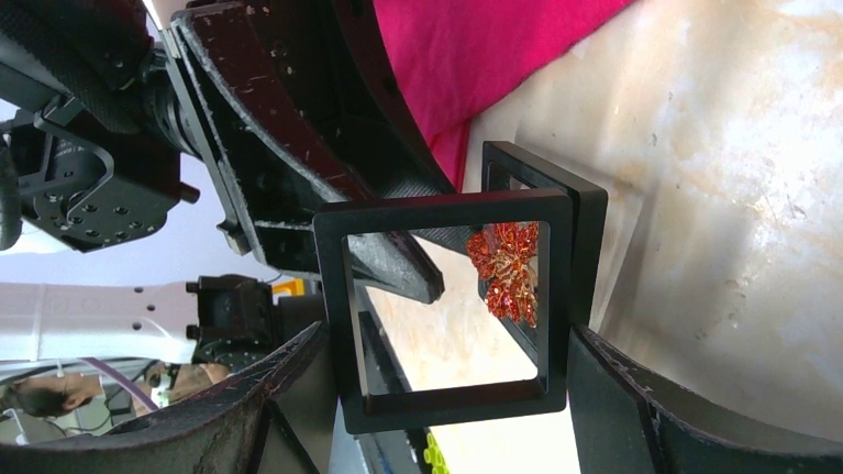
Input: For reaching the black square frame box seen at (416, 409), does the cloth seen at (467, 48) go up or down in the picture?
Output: down
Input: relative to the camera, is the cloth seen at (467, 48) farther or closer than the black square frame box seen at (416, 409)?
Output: farther
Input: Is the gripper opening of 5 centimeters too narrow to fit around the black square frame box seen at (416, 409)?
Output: Yes.
